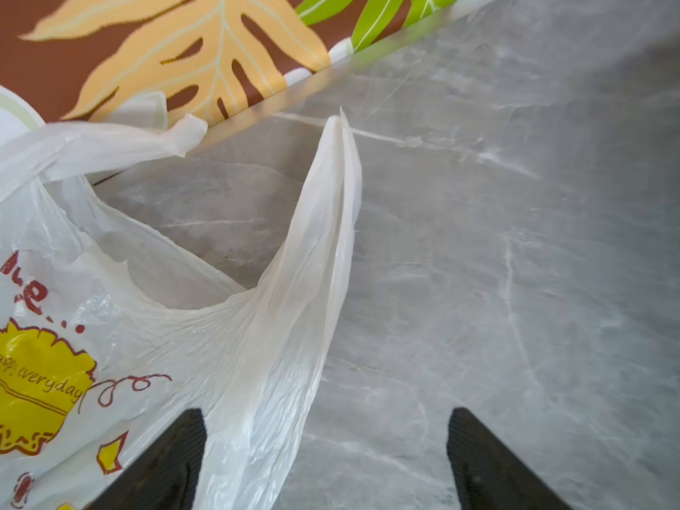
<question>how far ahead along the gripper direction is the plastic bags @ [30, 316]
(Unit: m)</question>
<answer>0.114</answer>
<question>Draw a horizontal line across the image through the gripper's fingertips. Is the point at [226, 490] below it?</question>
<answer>yes</answer>
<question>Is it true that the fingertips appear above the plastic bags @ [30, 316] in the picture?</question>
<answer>no</answer>
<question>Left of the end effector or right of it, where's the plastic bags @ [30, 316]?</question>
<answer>left</answer>
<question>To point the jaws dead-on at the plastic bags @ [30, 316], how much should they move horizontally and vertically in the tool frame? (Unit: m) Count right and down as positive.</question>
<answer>[-0.210, 0.047]</answer>
